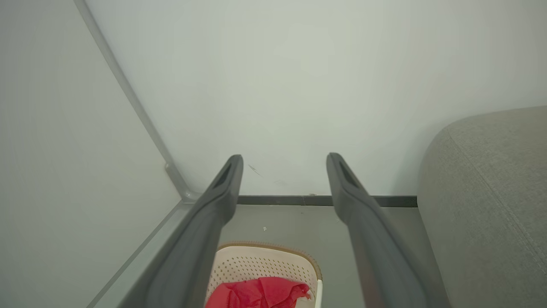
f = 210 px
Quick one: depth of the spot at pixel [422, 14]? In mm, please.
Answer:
382
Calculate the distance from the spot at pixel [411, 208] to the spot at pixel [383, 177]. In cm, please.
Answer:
14.8
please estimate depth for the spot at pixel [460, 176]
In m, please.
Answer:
0.322
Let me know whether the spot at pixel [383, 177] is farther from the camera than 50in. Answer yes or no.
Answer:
no
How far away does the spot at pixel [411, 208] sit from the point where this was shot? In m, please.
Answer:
0.643
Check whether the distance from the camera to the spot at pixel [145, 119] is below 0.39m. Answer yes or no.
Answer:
no
